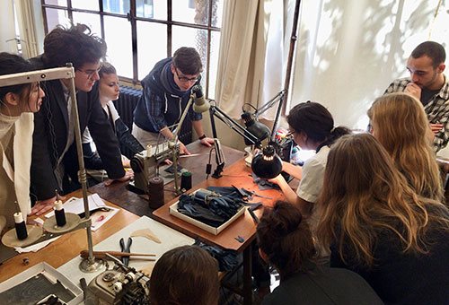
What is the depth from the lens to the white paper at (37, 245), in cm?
144.6
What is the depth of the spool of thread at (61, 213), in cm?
106.6
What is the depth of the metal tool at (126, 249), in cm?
145.6
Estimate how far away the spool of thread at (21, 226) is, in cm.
99.1
